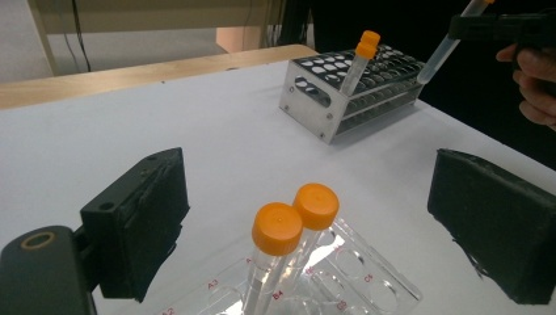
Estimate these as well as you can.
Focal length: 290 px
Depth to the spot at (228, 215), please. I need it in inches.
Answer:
10.4 in
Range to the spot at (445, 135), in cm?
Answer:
44.9 cm
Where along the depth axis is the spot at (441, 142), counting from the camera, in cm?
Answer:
43.2 cm
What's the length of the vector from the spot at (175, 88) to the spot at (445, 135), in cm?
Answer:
42.1 cm
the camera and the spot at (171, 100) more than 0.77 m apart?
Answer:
Nope
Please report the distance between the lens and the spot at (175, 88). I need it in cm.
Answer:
41.3 cm
